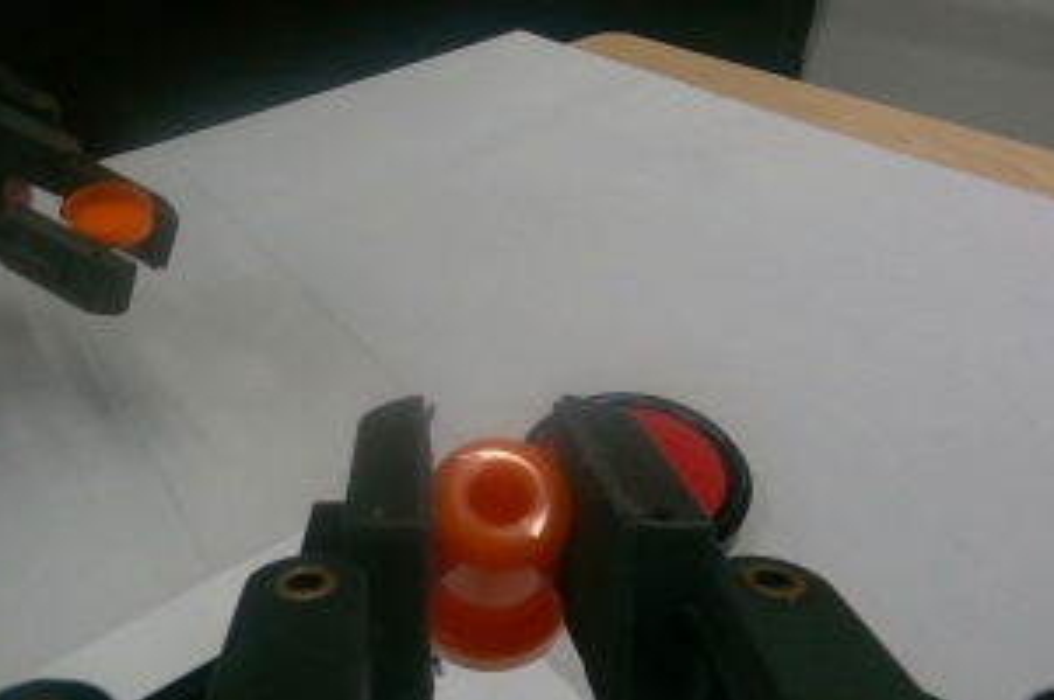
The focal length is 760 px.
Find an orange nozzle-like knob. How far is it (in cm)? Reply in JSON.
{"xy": [103, 208], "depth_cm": 23.9}
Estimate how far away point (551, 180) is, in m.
0.399
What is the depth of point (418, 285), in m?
0.339
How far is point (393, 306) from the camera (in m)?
0.328
